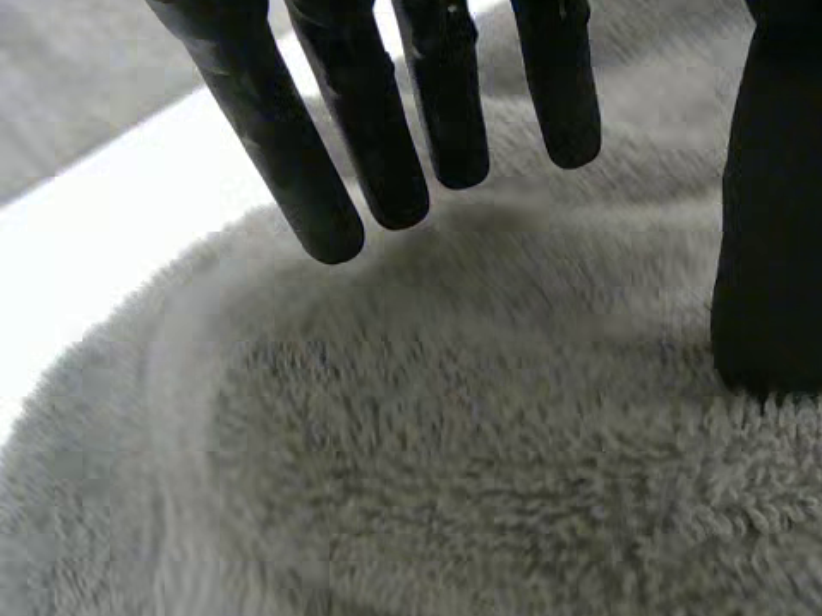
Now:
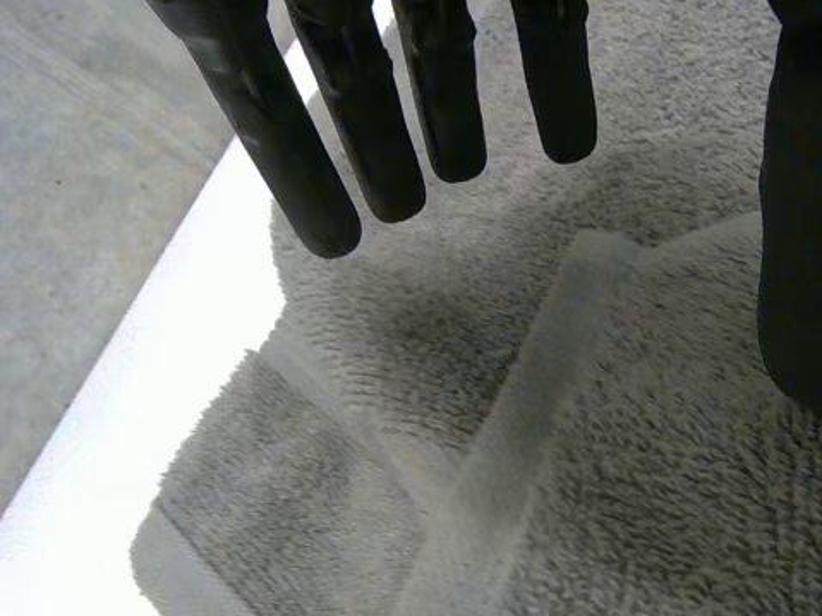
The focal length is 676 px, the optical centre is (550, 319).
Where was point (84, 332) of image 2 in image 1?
out of view
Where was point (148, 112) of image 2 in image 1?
[8, 90]
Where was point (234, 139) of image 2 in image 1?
[98, 152]
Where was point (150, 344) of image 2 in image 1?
out of view
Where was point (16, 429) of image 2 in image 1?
out of view
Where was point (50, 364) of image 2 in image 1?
out of view
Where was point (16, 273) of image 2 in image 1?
out of view
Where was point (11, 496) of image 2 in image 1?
out of view
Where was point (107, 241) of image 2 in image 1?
out of view
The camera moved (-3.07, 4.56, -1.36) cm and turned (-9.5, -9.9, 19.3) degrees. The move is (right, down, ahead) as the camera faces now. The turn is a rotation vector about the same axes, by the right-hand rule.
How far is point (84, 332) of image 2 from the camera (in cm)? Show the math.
Same point in image 1: out of view, so can't triangulate
Depth by eye ~ 52.4 cm
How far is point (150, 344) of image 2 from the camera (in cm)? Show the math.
Same point in image 1: out of view, so can't triangulate
Depth by eye ~ 47.6 cm
